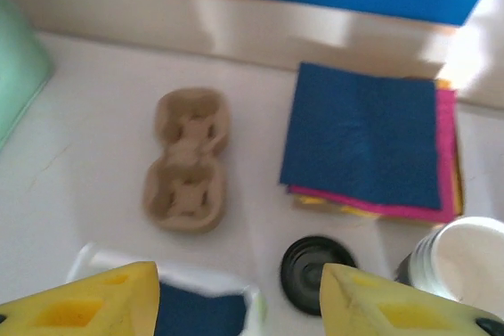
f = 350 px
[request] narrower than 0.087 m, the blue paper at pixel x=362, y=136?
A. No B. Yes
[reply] A.
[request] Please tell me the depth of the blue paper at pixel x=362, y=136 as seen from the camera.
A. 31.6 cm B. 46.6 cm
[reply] B.
